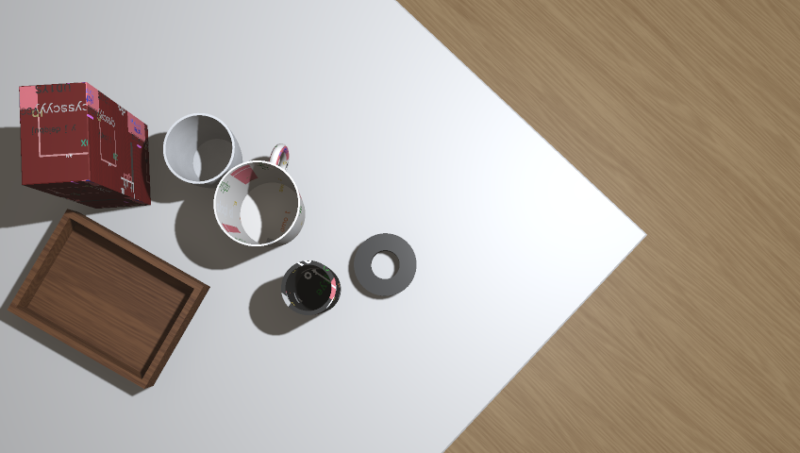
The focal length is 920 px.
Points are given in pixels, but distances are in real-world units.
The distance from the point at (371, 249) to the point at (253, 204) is 14.4 cm.
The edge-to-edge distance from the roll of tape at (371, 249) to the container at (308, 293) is 2.0 cm.
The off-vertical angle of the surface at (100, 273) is 90 degrees.
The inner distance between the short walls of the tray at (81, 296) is 15.8 cm.
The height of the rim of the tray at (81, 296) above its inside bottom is 3.0 cm.
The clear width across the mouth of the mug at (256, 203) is 8.4 cm.
